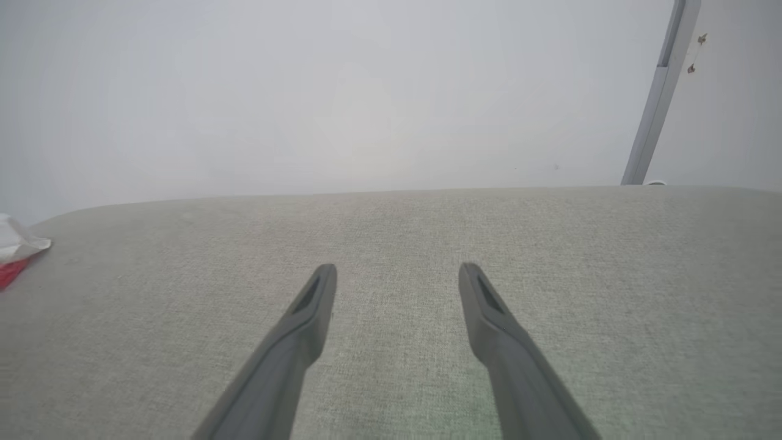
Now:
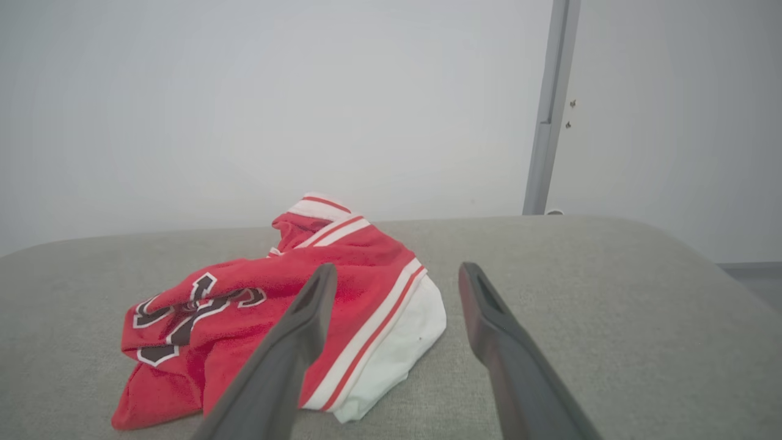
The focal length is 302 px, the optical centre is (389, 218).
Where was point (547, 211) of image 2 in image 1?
[647, 181]
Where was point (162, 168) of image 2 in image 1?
[191, 127]
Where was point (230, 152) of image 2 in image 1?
[264, 106]
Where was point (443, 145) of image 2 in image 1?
[526, 92]
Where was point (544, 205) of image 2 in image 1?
[642, 174]
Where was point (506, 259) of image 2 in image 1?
[639, 245]
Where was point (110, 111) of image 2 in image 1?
[131, 61]
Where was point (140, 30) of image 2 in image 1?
out of view
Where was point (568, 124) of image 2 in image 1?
[691, 68]
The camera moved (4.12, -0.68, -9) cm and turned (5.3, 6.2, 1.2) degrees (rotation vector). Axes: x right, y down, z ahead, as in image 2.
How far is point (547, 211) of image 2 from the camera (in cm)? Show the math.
Match in image 1: (647, 181)
Lens distortion: too large to triangulate
Depth by eye ~ 63.1 cm
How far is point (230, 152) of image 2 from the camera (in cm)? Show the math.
Match in image 1: (264, 106)
Lens distortion: small
With the camera's turn undone = (264, 106) rotated by (-5.3, -6.2, -1.2) degrees = (226, 135)
Parallax in y = 135 - 152 = -17 px
Pixels from centre = 135 - 218 = -83 px
Depth = (focal length * move down - pixels from centre * move ahead) / parallax = (302 * (-0.68) - (-83) * (-9)) / (-17) = (-205.36 - 747) / (-17) = -952.36 / (-17) = 56.0 cm
